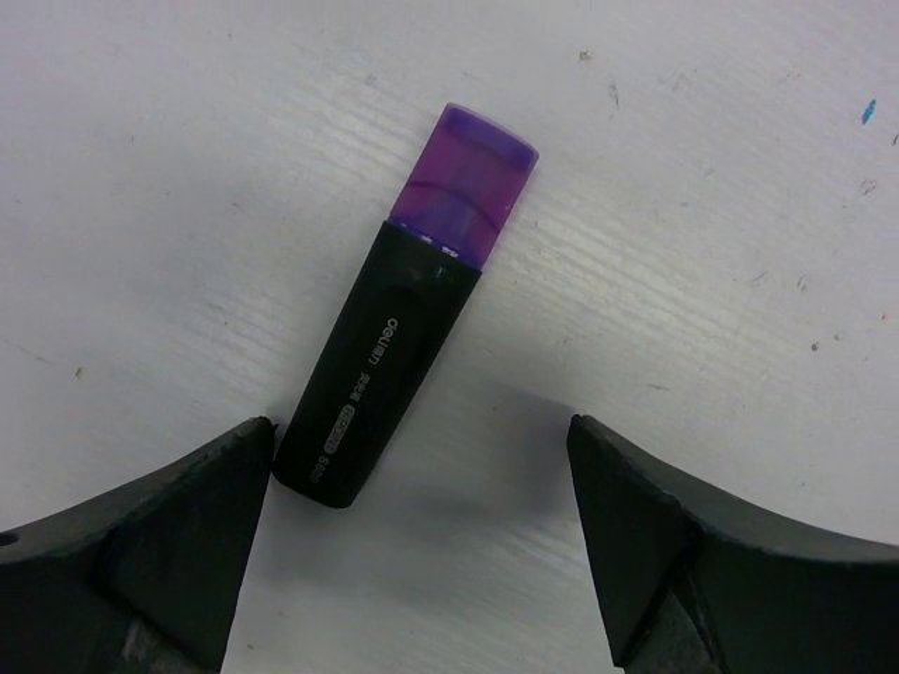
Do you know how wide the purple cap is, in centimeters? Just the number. 2.6
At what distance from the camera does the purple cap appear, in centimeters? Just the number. 13.1
